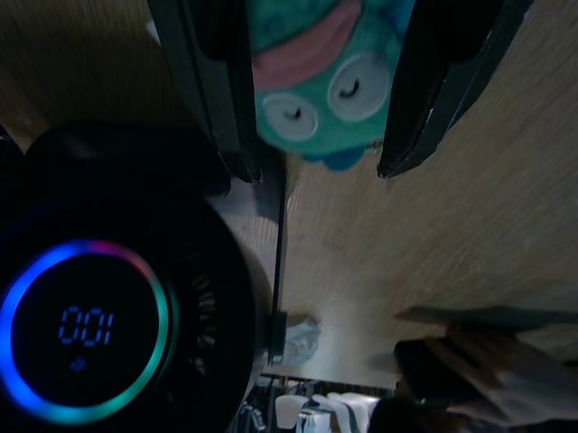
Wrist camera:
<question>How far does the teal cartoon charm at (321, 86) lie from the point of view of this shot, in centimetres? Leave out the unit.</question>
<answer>13.3</answer>
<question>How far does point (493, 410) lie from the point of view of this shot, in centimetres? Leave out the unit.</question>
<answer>34.7</answer>
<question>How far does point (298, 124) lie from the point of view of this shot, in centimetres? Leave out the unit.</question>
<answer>15.0</answer>
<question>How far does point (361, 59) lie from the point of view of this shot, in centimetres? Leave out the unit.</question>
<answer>12.5</answer>
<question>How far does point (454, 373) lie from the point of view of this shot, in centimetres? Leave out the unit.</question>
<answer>37.6</answer>
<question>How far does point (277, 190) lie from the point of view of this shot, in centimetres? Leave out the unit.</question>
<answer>24.0</answer>
